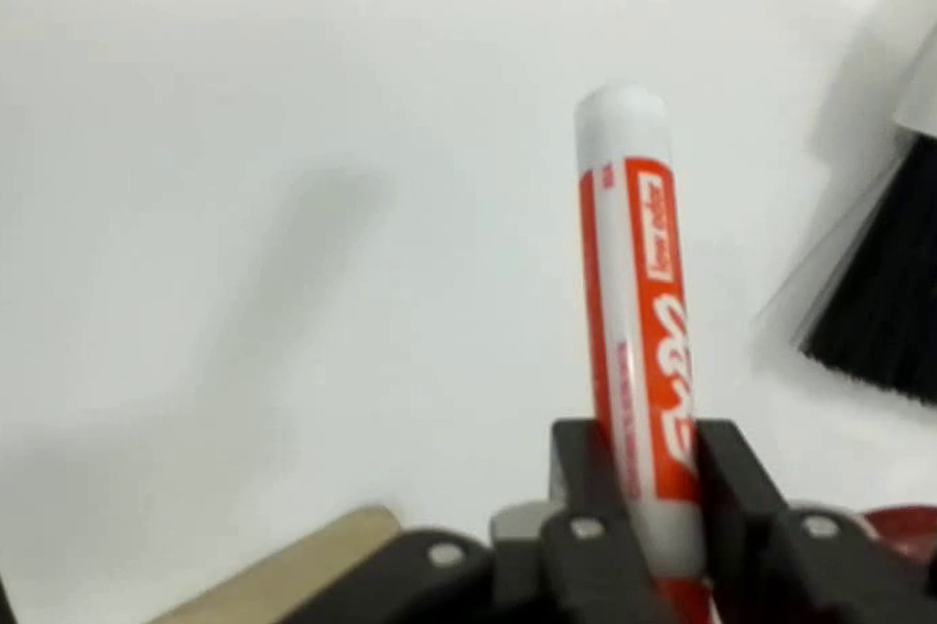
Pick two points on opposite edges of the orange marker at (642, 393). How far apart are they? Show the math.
True size ≈ 1.6 cm
Opposite edges: (594, 398), (692, 389)
Size in pixels = √((692 − 594)² + (398 − 389)²) = 98 px
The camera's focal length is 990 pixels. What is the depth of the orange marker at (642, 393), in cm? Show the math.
Distance = focal length × true size ÷ size in pixels = 990 × 1.6 ÷ 98 = 16.2 cm
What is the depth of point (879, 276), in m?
0.253
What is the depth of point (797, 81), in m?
0.253
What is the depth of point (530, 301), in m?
0.272
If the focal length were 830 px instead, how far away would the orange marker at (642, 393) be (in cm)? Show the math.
Distance = focal length × true size ÷ size in pixels = 830 × 1.6 ÷ 98 = 13.6 cm
